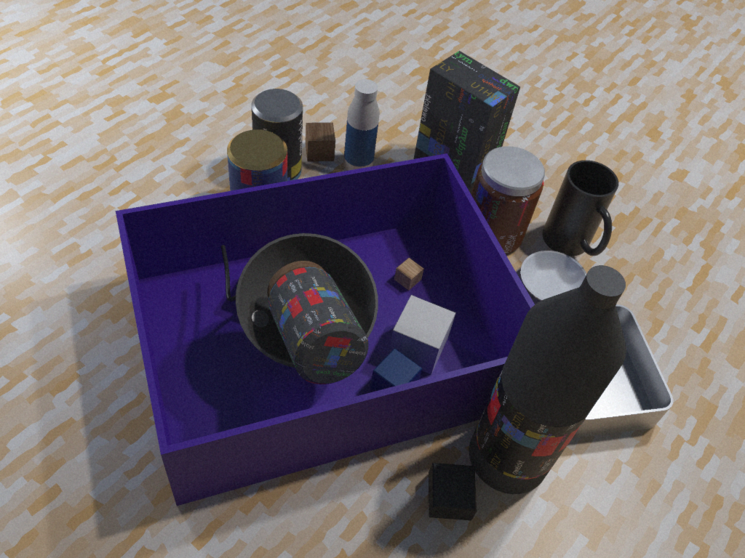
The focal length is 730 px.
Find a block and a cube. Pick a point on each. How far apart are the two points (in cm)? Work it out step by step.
Block: at (320, 142), depth ≈ 103.1 cm
Cube: at (422, 332), depth ≈ 82.0 cm
Offset across the image ≈ 28.3 cm
Depth offset = 103.1 - 82.0 = 21.1 cm
Distance = √(offset across the image² + depth offset²) = √(28.3² + 21.1²) = 35.3 cm
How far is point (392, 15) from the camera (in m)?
1.31
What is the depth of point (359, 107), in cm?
96.6
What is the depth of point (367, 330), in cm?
77.6
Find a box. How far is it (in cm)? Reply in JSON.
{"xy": [465, 113], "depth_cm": 94.2}
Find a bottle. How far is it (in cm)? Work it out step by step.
Pixel: (550, 383)
Edge pixels: (511, 349), (593, 405)
Size in pixels = √((593 - 511)² + (405 - 349)²) = 99 px
Actual size ≈ 8.4 cm
Depth = focal length · actual size / size in pixels = 730 · 8.4 / 99 = 61.9 cm
